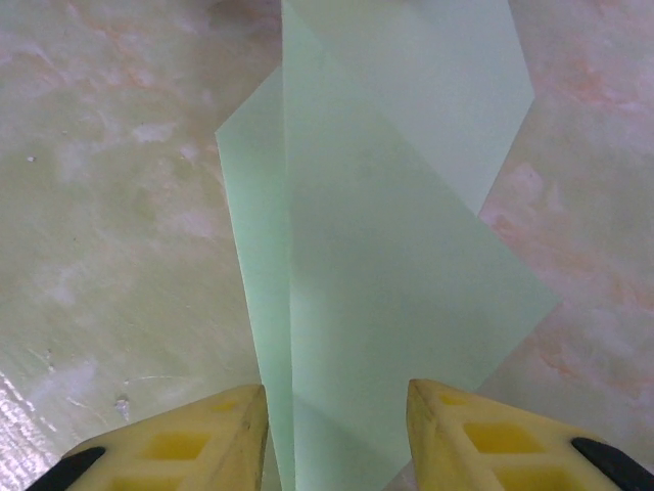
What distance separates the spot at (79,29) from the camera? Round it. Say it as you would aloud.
Fifteen centimetres
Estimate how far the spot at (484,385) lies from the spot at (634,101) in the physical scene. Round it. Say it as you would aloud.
Sixteen centimetres
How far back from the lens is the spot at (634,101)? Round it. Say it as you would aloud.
Nineteen centimetres
